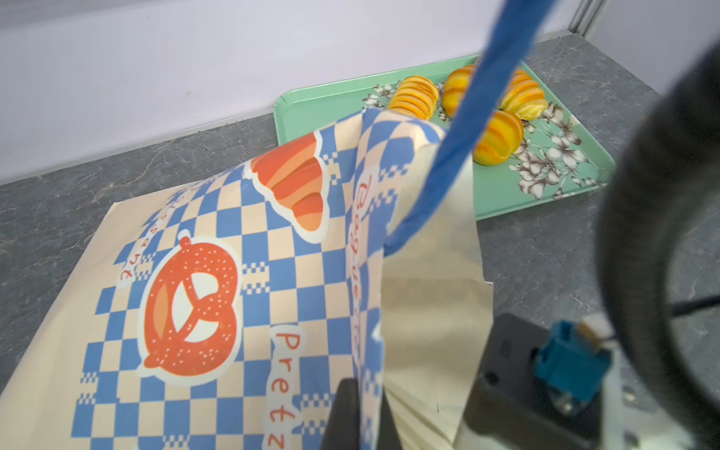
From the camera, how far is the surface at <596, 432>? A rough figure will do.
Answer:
3 in.
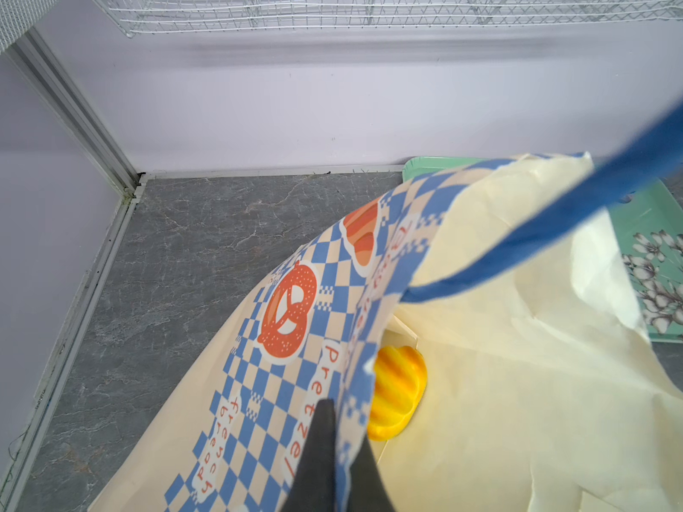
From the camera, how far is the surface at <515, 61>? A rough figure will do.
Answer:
17 in.
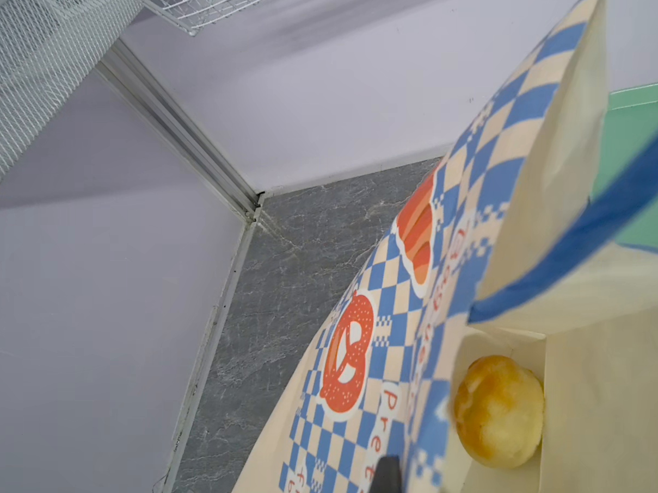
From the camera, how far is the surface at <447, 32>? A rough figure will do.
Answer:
16 in.
